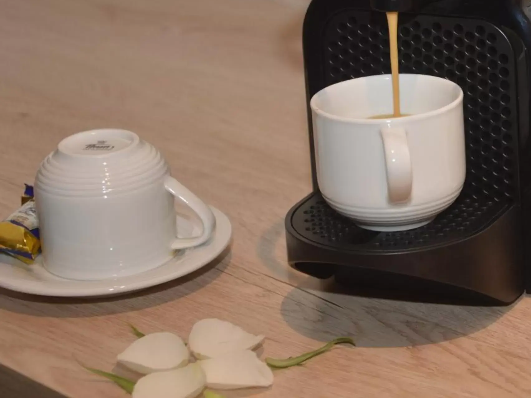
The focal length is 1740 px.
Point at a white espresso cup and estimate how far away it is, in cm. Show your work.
Location: (110, 207)
Edge pixels: (35, 192), (213, 226)
Span in pixels = √((213 − 35)² + (226 − 192)²) = 181 px
Real span ≈ 8.7 cm
Depth = focal length × real span / span in pixels = 1740 × 8.7 / 181 = 83.6 cm
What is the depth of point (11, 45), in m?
1.211
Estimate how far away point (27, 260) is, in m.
0.856
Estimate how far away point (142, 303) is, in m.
0.849
